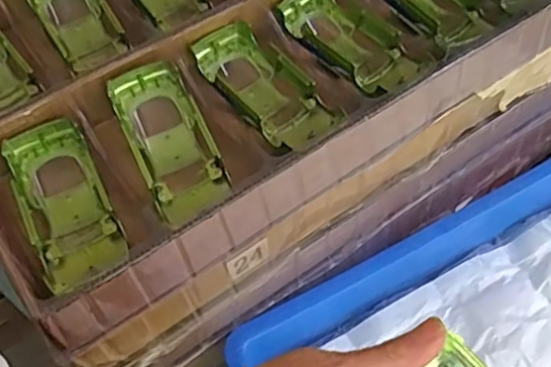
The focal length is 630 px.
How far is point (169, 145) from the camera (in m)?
0.430
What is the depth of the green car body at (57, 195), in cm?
42.1
